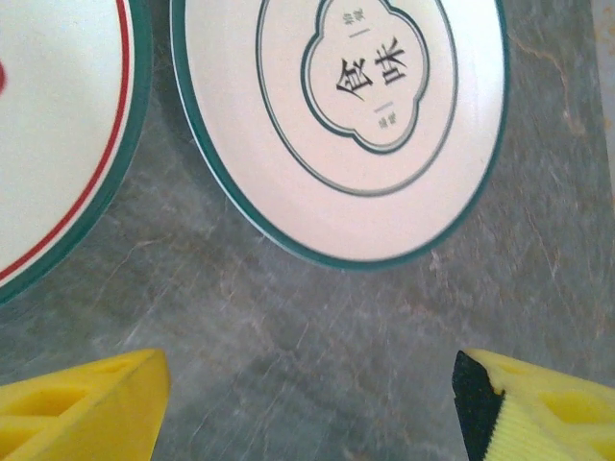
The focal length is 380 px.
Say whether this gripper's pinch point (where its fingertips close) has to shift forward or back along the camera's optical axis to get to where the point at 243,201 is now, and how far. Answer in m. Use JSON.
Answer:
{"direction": "forward", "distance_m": 0.051}

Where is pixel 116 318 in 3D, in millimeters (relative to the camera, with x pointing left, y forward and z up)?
(69, 139, -32)

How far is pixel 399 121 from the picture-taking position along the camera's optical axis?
0.189m

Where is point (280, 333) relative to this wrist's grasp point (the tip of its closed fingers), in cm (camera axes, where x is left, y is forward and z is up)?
(1.2, 8.1, -1.3)

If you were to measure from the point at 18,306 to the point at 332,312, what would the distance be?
127 mm

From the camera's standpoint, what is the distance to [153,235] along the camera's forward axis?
14.2cm

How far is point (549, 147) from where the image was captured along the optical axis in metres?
0.269

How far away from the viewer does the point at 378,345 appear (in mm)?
206

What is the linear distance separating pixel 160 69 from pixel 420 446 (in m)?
0.249

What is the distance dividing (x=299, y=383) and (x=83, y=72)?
155 millimetres

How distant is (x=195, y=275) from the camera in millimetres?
152

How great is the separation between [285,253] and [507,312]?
184 mm

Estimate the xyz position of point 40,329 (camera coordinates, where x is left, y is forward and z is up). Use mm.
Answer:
(89, 127, -34)

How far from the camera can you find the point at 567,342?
1.027ft

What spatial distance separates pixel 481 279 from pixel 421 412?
0.092 m

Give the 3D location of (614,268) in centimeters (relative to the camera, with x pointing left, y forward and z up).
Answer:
(-28.5, 34.3, -3.4)

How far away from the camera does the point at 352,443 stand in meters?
0.204

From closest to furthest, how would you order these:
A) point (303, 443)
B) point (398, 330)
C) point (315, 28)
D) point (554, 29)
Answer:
point (315, 28) < point (303, 443) < point (398, 330) < point (554, 29)

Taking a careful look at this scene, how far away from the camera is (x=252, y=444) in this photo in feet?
0.568

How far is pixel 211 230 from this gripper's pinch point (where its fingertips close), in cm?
7.9

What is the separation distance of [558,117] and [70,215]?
30.9cm

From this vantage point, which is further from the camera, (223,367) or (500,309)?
(500,309)

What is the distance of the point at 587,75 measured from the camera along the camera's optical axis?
284mm

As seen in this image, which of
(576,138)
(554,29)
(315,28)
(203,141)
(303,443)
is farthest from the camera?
(576,138)

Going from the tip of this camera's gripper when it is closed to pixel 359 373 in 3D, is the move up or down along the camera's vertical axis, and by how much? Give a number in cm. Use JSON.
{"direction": "down", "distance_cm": 4.1}

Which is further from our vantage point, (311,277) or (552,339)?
(552,339)

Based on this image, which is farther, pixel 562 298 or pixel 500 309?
pixel 562 298
